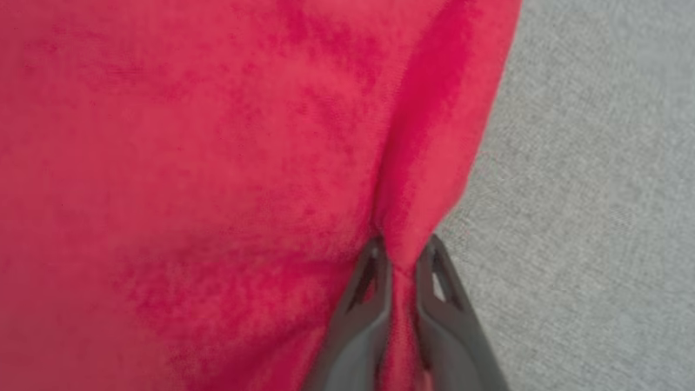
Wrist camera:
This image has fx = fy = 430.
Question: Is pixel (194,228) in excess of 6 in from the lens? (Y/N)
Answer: N

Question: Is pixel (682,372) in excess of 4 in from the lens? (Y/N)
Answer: Y

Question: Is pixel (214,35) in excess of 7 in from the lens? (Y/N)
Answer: N

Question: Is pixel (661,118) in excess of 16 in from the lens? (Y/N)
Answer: N

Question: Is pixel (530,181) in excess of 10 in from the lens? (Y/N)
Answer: N

